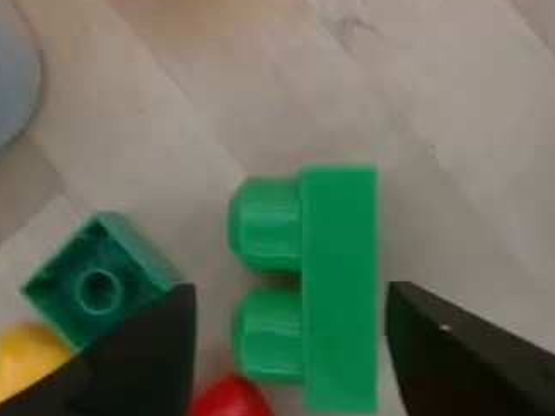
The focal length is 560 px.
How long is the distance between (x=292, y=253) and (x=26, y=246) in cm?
8.8

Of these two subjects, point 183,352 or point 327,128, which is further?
point 327,128

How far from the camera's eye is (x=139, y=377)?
6.7 centimetres

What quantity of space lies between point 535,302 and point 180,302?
0.122m

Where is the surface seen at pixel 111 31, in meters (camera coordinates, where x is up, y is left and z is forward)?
(0.056, 0.053, 0.171)

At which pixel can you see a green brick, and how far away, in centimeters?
(311, 309), 13.8 centimeters

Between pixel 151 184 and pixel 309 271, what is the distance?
62 mm

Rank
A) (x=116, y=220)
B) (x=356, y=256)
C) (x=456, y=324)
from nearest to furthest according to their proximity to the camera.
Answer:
(x=456, y=324) < (x=356, y=256) < (x=116, y=220)

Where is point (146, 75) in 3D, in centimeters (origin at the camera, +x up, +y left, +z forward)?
(4.1, 4.2, 17.1)

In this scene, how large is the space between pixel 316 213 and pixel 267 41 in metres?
0.063

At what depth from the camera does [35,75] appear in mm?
164

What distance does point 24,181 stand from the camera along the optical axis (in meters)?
0.171

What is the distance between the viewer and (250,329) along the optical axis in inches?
5.76

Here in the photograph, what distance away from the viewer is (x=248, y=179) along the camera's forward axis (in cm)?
16.7

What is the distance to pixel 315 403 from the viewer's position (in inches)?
5.46

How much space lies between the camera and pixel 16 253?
0.561ft

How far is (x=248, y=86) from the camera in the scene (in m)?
0.171
